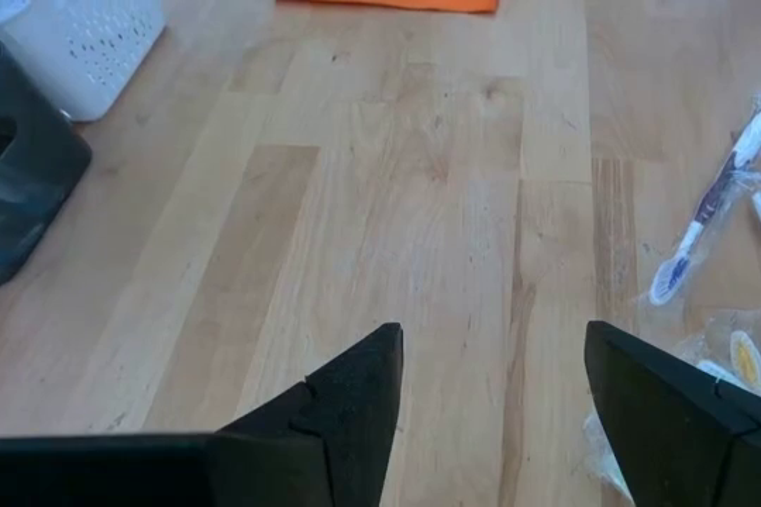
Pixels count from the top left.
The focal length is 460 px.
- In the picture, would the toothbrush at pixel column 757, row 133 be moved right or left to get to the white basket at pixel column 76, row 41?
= left
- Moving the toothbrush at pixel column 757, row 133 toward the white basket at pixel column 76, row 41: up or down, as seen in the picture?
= up
